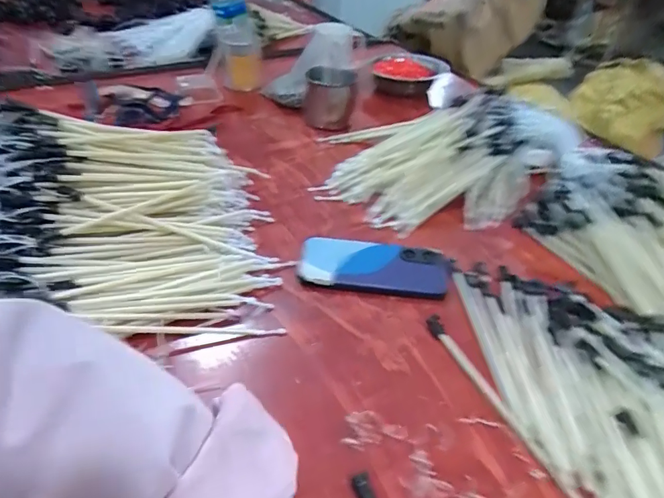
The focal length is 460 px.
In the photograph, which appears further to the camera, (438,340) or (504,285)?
(504,285)

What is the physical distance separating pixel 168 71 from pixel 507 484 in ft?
3.19

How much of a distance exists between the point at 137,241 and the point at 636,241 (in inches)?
21.74

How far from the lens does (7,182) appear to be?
462 mm

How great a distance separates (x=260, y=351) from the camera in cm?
43.6

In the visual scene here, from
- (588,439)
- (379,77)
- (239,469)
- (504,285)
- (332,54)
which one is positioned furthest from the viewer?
(379,77)

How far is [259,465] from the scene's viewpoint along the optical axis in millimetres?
230

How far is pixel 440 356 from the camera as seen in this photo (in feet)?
1.48

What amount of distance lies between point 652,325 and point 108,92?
36.63 inches

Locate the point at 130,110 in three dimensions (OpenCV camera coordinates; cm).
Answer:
(-34.8, -23.9, 80.1)

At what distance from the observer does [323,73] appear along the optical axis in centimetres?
86.5

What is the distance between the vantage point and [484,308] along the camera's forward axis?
0.49m

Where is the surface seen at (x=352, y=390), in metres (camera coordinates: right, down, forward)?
(0.018, 0.126, 0.416)

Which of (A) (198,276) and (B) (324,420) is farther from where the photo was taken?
(A) (198,276)

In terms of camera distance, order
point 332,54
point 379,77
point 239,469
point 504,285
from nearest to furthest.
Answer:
1. point 239,469
2. point 504,285
3. point 332,54
4. point 379,77

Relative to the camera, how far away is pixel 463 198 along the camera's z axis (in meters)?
0.64

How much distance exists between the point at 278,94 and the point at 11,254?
590mm

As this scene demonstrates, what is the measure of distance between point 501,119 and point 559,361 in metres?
0.41

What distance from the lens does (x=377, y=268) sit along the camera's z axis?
20.64 inches

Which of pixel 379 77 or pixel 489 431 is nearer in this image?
pixel 489 431

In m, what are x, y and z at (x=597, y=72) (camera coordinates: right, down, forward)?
(0.941, -0.625, 1.648)

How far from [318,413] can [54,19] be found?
4.702 feet

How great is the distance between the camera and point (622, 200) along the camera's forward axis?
564mm
